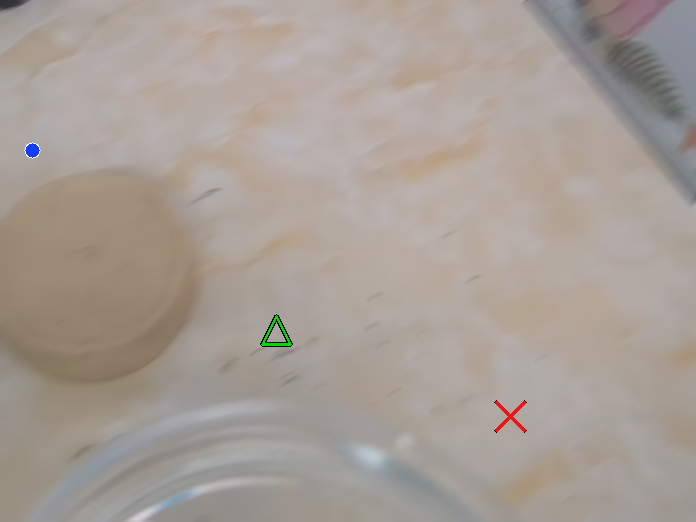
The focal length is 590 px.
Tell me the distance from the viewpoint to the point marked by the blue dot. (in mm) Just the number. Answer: 267
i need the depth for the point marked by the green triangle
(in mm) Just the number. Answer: 246
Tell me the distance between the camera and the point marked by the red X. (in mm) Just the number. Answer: 249
